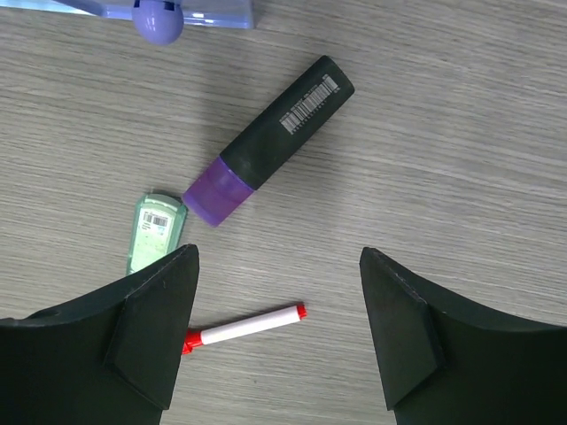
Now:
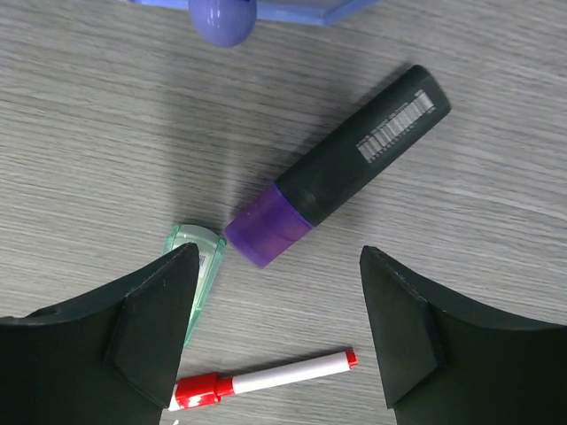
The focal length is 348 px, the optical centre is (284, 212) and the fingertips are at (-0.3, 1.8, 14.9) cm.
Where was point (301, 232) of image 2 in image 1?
[245, 196]
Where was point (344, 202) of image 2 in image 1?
[277, 169]
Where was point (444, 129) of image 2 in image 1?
[356, 107]
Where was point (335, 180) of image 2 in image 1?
[265, 150]
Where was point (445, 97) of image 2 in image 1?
[348, 80]
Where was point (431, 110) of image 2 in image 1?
[336, 90]
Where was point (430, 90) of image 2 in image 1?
[333, 74]
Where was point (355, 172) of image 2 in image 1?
[281, 143]
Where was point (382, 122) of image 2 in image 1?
[298, 101]
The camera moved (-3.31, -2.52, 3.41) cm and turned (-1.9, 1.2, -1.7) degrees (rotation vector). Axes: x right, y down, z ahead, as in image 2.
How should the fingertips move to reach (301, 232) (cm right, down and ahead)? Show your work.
Same point in image 1: (245, 196)
Lens distortion: small
Corrected for the turn = (245, 196) rotated by (1.9, -1.2, 1.7) degrees = (238, 183)
Parallax in x = 238 − 301 = -63 px
Pixels from centre = 238 − 284 = -46 px
Depth = (focal length × move right − pixels from centre × move ahead) / parallax = (348 × (-3.31) − (-46) × 3.41) / (-63) = (-1151.88 − (-156.86)) / (-63) = -995.02 / (-63) = 15.8 cm
Right of the camera = (x − centre x) × depth / focal length = (301 − 284) × 15.8 / 348 = 0.8 cm
Down from the camera = (y − centre y) × depth / focal length = (232 − 212) × 15.8 / 348 = 0.9 cm
Offset = (right, down, depth) − fingertips = (0.8, 0.9, 15.8) − (-0.3, 1.8, 14.9) = (1.1, -0.9, 0.9) cm
Between the fingers? maybe
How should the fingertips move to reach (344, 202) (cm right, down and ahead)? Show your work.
Same point in image 1: (277, 169)
Lens distortion: small
Corrected for the turn = (277, 169) rotated by (1.9, -1.2, 1.7) degrees = (271, 157)
Parallax in x = 271 − 344 = -73 px
Pixels from centre = 271 − 284 = -13 px
Depth = (focal length × move right − pixels from centre × move ahead) / parallax = (348 × (-3.31) − (-13) × 3.41) / (-73) = (-1151.88 − (-44.33)) / (-73) = -1107.55 / (-73) = 15.2 cm
Right of the camera = (x − centre x) × depth / focal length = (344 − 284) × 15.2 / 348 = 2.6 cm
Down from the camera = (y − centre y) × depth / focal length = (202 − 212) × 15.2 / 348 = -0.4 cm
Offset = (right, down, depth) − fingertips = (2.6, -0.4, 15.2) − (-0.3, 1.8, 14.9) = (2.9, -2.2, 0.3) cm
Between the fingers? no
